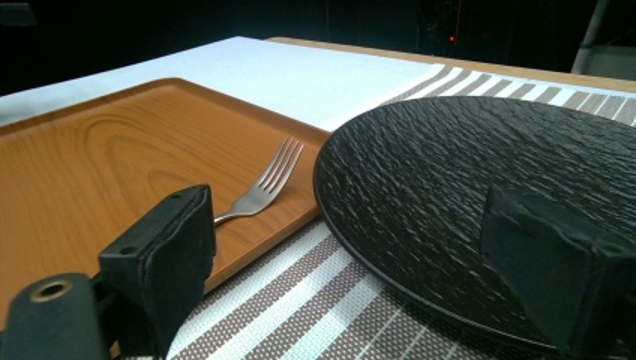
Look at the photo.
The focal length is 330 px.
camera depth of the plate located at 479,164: 0.210 m
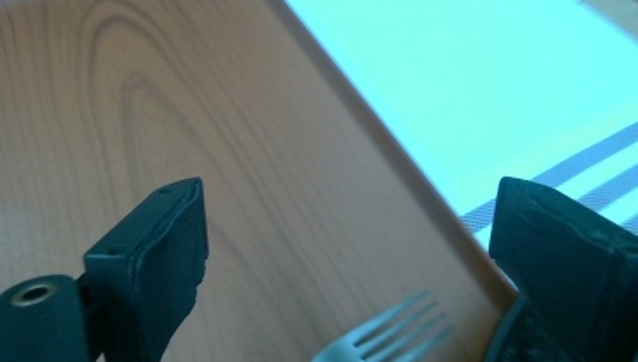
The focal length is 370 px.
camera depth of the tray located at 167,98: 0.231 m
